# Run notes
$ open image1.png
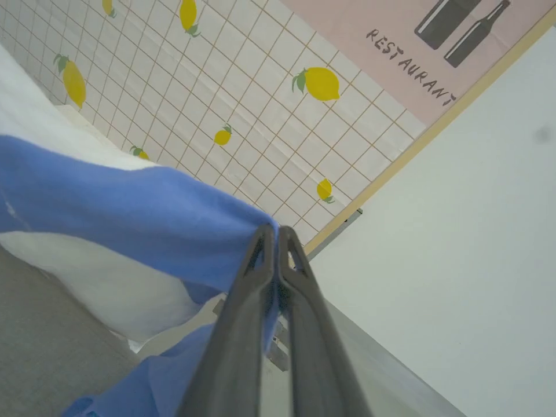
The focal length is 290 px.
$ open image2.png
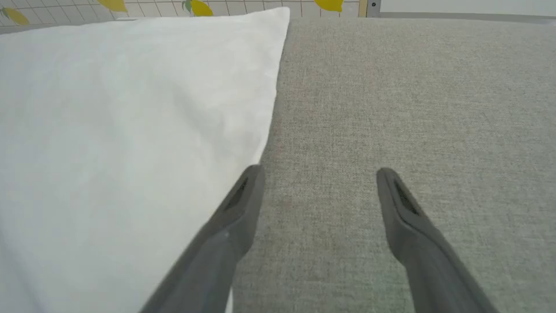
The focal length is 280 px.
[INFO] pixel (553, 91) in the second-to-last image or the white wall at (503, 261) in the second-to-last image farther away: white wall at (503, 261) in the second-to-last image
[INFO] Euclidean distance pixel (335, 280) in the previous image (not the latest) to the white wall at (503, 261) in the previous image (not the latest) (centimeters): 41.6
